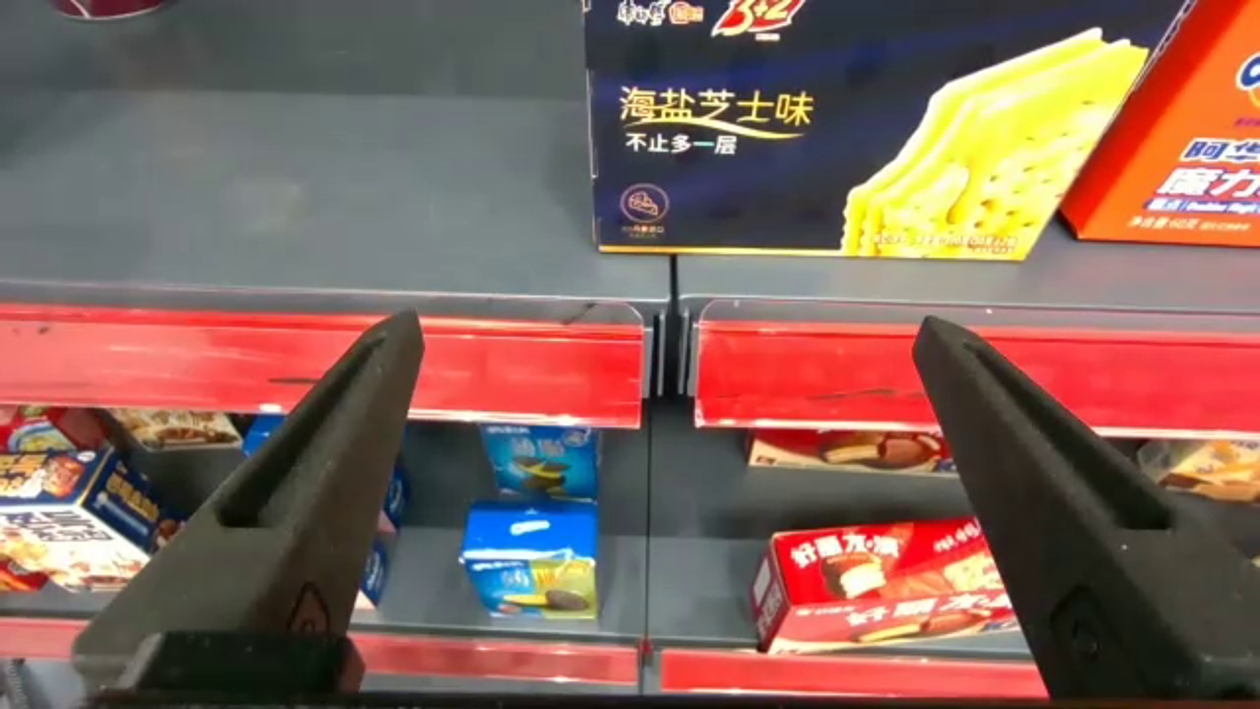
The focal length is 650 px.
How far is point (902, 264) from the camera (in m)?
0.24
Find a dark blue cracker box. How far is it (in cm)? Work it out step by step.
Location: (532, 540)
Endpoints: (461, 559), (595, 559)
Span in pixels = 595 - 461 = 134 px
Physical span: about 10.0 cm
Distance from the camera = focal length * physical span / span in pixels = 650 * 10.0 / 134 = 48.5 cm
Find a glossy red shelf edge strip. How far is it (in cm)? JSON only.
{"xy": [697, 670], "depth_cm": 55.3}
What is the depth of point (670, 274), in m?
0.24
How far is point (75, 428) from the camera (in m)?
0.60
